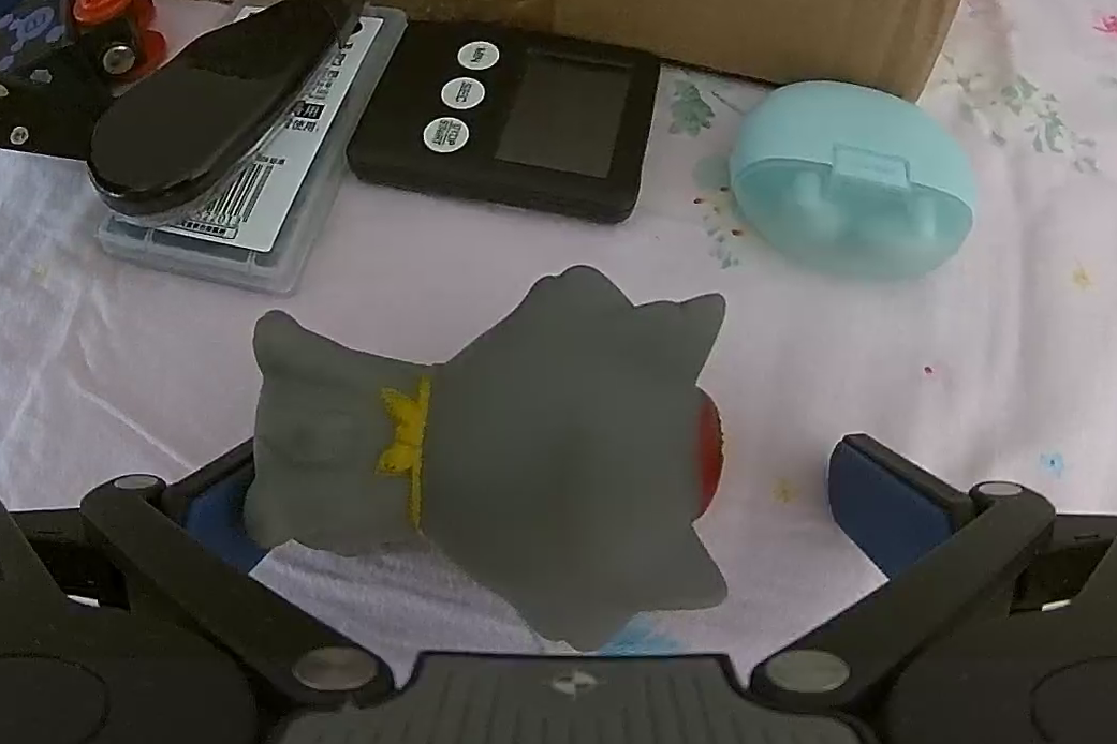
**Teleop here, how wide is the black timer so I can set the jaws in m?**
0.068 metres, roughly.

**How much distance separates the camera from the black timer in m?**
Its depth is about 0.188 metres.

